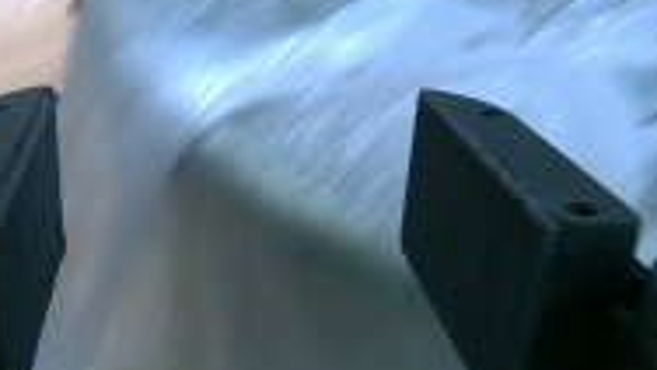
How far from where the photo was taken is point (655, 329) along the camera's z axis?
0.250 ft

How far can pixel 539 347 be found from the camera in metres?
0.09

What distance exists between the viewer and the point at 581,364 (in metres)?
0.09

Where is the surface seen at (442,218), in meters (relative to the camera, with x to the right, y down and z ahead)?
(0.014, 0.004, 0.103)

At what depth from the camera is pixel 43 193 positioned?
9.4cm

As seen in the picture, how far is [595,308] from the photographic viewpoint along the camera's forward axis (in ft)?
0.28

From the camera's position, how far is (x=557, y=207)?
0.273 feet

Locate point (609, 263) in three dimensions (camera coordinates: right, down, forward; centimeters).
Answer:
(2.8, 0.8, 8.3)

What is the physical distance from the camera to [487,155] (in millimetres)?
93

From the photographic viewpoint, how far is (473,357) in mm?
95

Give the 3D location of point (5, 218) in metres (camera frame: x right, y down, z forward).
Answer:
(-0.034, 0.004, 0.075)

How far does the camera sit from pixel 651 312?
0.254ft
